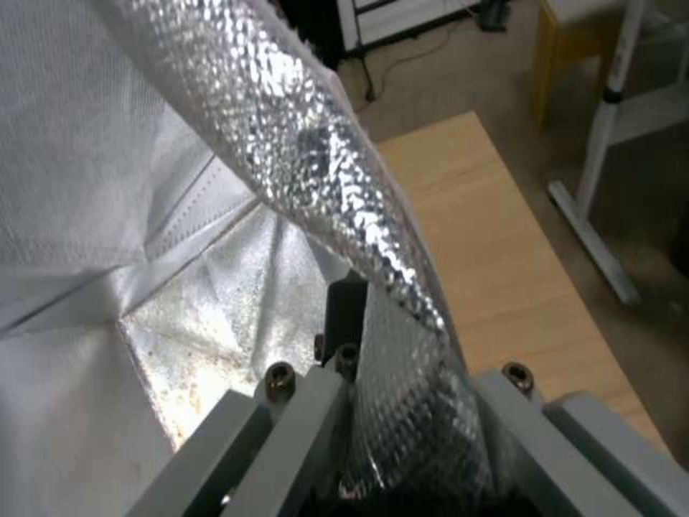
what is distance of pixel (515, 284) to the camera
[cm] 45.3 centimetres
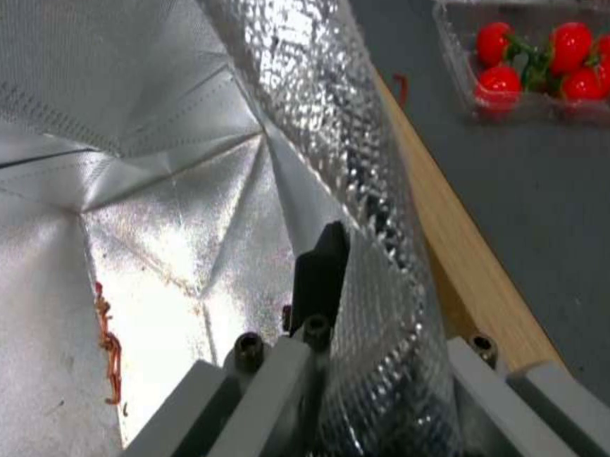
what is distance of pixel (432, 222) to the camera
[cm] 22.2 centimetres
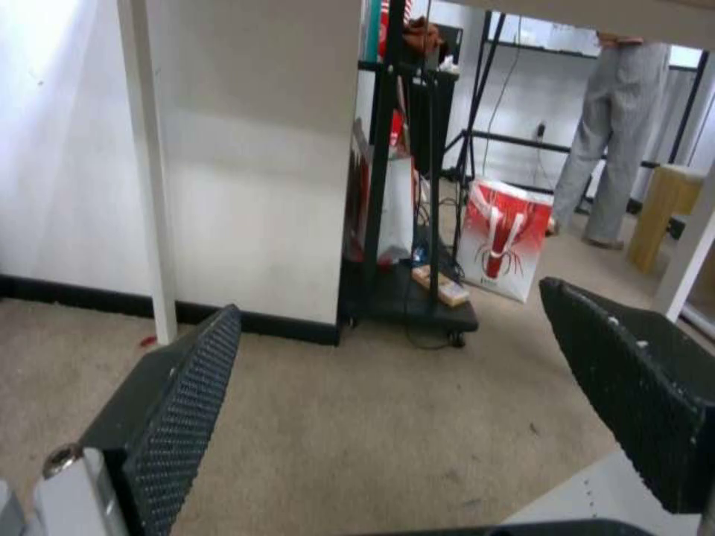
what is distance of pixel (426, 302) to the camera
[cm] 108.0 centimetres
